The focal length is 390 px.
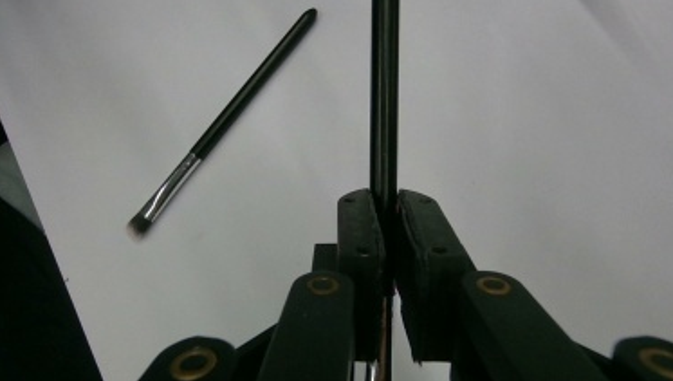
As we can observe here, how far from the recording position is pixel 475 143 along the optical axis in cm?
19.4

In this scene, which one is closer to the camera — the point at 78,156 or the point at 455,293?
the point at 455,293

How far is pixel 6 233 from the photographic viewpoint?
0.289 meters

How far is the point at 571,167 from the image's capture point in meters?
0.186

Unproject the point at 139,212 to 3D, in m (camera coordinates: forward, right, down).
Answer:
(0.202, -0.100, 0.011)

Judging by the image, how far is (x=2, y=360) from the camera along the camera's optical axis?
23.0 centimetres

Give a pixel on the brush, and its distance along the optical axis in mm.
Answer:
[221,125], 206 mm

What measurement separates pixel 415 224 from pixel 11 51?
269 mm

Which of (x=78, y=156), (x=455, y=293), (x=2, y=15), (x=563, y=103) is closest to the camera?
(x=455, y=293)

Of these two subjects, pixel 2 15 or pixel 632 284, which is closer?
pixel 632 284

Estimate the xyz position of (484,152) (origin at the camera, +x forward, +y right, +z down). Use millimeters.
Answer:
(192, 74, -19)

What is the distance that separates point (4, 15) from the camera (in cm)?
23.9

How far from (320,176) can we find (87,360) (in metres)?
0.194

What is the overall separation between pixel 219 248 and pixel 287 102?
8.3 centimetres

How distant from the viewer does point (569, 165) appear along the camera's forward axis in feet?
0.613

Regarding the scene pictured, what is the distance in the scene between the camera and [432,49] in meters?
0.206

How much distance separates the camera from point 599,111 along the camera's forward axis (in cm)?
19.0

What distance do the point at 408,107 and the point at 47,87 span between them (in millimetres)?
202
